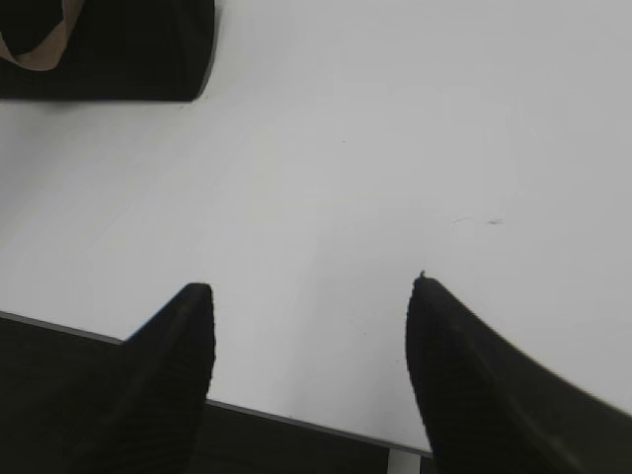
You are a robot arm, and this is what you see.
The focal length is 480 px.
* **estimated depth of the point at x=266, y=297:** 26.7 centimeters
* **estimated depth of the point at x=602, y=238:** 28.6 centimeters
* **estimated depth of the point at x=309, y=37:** 37.2 centimeters
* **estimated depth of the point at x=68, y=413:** 6.7 centimeters
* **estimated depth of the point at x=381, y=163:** 31.2 centimeters
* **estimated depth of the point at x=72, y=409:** 6.9 centimeters
